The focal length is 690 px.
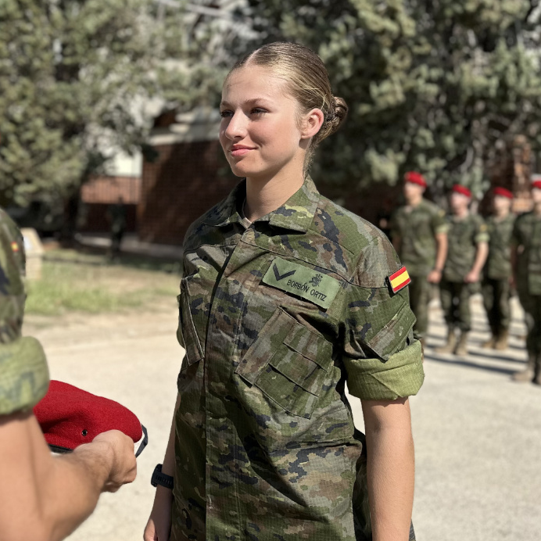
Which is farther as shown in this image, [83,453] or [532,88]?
[532,88]

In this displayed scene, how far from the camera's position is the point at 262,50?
164cm

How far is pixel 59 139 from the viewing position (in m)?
18.3

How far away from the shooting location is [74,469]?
1050 millimetres

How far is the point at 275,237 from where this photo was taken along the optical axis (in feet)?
5.18

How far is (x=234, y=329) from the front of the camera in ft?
5.02

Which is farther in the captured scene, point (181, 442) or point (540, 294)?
point (540, 294)

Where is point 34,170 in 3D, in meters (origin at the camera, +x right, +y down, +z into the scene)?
(-6.21, -2.65, 18.20)

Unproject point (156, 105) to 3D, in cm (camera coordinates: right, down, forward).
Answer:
(-401, -583, 2436)

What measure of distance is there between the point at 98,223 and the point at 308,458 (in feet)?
93.7

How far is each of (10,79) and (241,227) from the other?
18.6 meters

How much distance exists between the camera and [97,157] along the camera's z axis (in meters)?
19.6

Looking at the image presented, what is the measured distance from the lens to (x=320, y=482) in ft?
4.96

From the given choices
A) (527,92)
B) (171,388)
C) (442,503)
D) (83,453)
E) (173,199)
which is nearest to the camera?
(83,453)

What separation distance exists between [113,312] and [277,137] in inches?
336

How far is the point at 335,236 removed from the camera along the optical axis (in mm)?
1564

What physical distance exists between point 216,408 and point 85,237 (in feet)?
86.8

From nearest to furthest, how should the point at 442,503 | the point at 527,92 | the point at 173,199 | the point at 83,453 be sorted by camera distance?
the point at 83,453, the point at 442,503, the point at 527,92, the point at 173,199

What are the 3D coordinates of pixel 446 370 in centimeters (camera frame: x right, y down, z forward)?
(191, 109, 756)

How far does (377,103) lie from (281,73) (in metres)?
10.1

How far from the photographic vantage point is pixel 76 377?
6.47 m

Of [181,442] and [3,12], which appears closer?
[181,442]

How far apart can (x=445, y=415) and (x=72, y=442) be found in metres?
4.90
